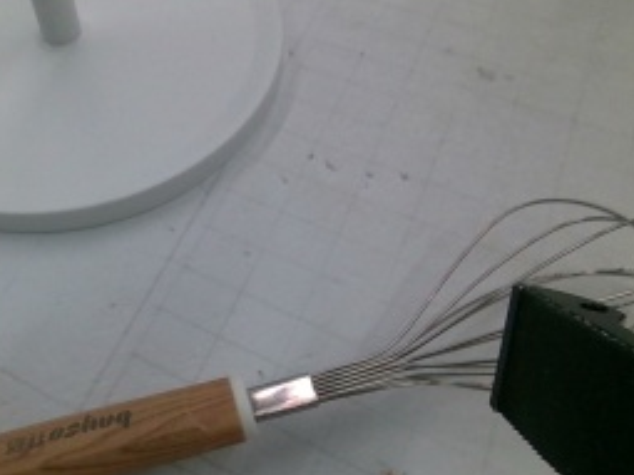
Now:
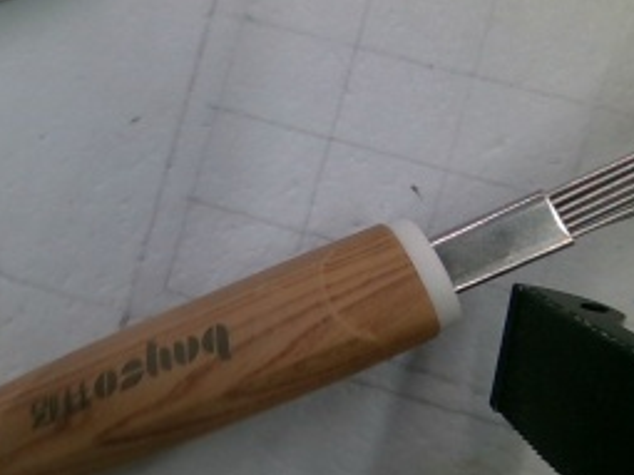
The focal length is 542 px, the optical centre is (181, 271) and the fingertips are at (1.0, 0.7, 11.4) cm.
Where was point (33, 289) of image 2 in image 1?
[27, 387]
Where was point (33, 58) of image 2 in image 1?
[65, 262]
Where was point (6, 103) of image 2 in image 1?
[43, 282]
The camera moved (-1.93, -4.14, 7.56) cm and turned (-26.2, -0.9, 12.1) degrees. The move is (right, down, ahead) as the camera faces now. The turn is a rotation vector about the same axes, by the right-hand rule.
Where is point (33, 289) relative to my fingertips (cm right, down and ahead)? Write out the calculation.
Same point in image 1: (27, 387)
Lens distortion: small
Corrected for the turn = (27, 387) rotated by (26.2, 0.9, -12.1) degrees = (38, 166)
Shift in y = 166 − 289 = -123 px
Pixels from centre = 166 − 271 = -105 px
Depth = (focal length × move down − pixels from centre × move ahead) / shift = (542 × (-4.14) − (-105) × 7.56) / (-123) = (-2243.88 − (-793.8)) / (-123) = -1450.08 / (-123) = 11.8 cm
Right of the camera = (x − centre x) × depth / focal length = (33 − 181) × 11.8 / 542 = -3.2 cm
Down from the camera = (y − centre y) × depth / focal length = (289 − 271) × 11.8 / 542 = 0.4 cm
From the fingertips = (right, down, depth) − fingertips = (-3.2, 0.4, 11.8) − (1.0, 0.7, 11.4) = (-4.2, -0.3, 0.4) cm
Would the fingertips close on that exact spot? maybe
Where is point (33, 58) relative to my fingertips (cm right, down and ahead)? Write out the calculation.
Same point in image 1: (65, 262)
Lens distortion: small, but there's too little parallax to triangulate reliably
Estimated depth ≈ 11.9 cm
Right of the camera = (x − centre x) × depth / focal length = (33 − 181) × 11.9 / 542 = -3.2 cm
Down from the camera = (y − centre y) × depth / focal length = (58 − 271) × 11.9 / 542 = -4.7 cm
From the fingertips = (right, down, depth) − fingertips = (-3.2, -4.7, 11.9) − (1.0, 0.7, 11.4) = (-4.2, -5.4, 0.5) cm
Would the fingertips close on that exact spot? no
